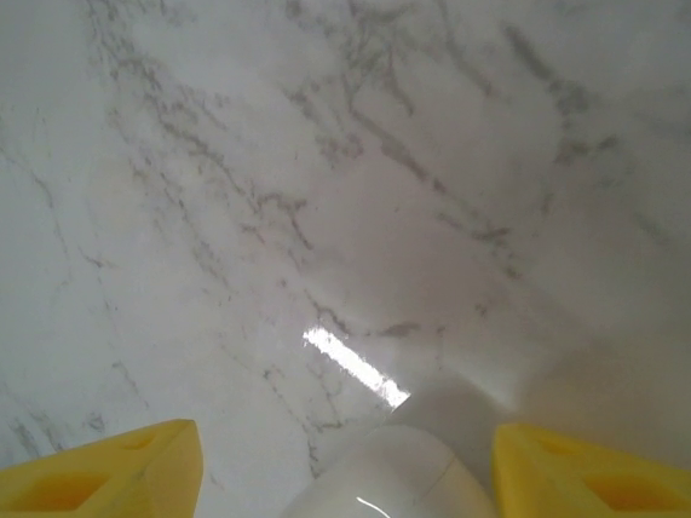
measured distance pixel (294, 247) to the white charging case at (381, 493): 0.06m
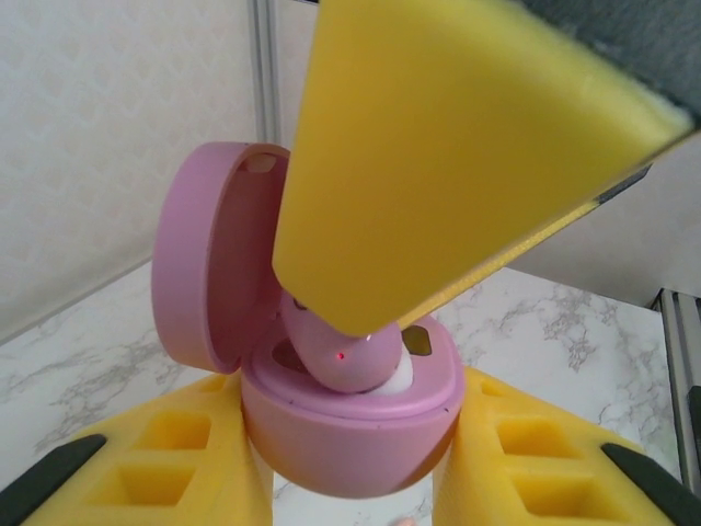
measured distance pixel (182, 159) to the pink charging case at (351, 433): 0.72m
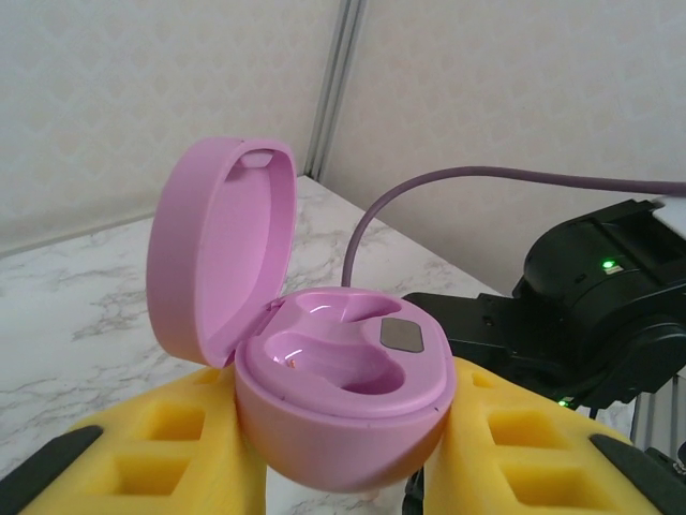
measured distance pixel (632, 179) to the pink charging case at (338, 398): 0.71m
